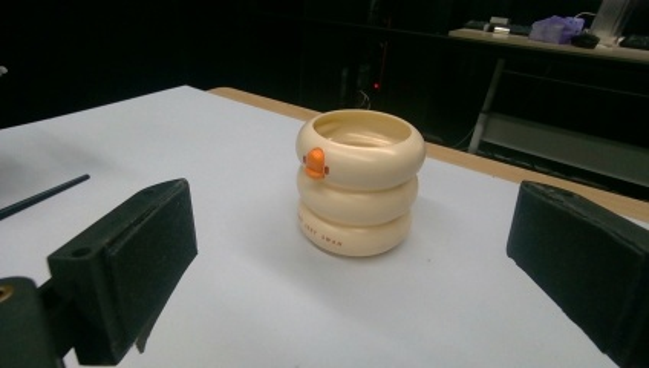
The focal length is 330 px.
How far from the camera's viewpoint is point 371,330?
0.22 metres

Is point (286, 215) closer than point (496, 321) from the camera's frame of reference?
No

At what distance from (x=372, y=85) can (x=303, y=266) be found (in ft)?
6.42

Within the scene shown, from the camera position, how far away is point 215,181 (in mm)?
374

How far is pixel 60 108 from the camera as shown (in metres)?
1.11

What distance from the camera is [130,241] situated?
0.06 m

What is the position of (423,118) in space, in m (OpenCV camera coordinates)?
(0.511, -0.334, 1.713)

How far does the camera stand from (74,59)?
1097 mm

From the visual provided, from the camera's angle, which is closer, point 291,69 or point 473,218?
point 473,218

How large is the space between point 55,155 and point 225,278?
1.050 ft

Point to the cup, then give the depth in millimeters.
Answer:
(360, 184), 234 millimeters

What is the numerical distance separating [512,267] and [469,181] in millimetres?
143

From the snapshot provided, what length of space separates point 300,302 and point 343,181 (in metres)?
0.09

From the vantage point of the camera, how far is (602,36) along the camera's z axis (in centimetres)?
103.8

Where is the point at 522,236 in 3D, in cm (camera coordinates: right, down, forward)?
(5.2, 1.4, 8.7)

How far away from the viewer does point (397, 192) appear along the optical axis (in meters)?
0.25

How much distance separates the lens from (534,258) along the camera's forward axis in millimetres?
84

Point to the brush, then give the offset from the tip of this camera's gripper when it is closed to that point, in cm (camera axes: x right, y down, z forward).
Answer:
[42, 197], offset (-29.2, 0.7, 21.9)
